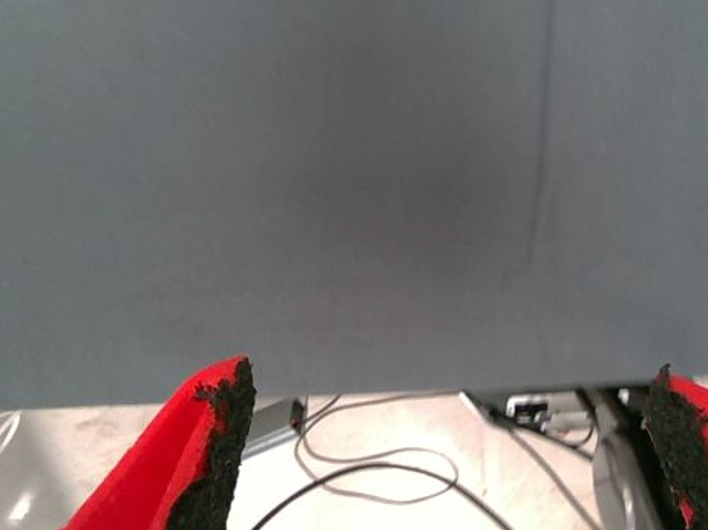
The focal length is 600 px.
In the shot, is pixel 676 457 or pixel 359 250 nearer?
pixel 676 457

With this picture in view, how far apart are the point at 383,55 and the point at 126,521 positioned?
17.8 cm

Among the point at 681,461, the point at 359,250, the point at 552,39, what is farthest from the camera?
the point at 359,250

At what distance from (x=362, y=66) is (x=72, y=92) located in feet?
0.348

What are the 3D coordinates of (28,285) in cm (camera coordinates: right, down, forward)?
(-14.0, 0.9, 26.8)

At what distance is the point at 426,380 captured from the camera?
0.950 ft

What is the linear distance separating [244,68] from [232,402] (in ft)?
0.516

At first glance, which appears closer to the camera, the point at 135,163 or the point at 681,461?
the point at 681,461

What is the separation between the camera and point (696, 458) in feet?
0.257

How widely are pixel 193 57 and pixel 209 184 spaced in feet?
0.161

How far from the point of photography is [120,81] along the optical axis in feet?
0.720

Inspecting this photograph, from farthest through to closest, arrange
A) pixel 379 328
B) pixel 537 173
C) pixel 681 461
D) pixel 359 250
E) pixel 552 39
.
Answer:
pixel 379 328, pixel 359 250, pixel 537 173, pixel 552 39, pixel 681 461

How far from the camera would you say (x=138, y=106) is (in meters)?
0.224

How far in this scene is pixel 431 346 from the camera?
278 mm

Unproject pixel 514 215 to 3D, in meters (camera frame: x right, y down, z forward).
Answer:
(0.066, -0.020, 0.241)

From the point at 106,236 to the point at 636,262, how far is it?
22.4 centimetres

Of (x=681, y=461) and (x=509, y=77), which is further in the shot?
(x=509, y=77)

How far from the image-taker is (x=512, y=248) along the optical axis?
249 mm

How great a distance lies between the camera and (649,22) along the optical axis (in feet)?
0.650

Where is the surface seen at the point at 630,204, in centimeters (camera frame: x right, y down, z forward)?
(11.3, -2.5, 23.5)

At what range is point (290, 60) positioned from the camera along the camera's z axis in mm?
212

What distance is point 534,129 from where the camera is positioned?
0.220 metres

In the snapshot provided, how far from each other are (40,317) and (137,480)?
0.771 ft
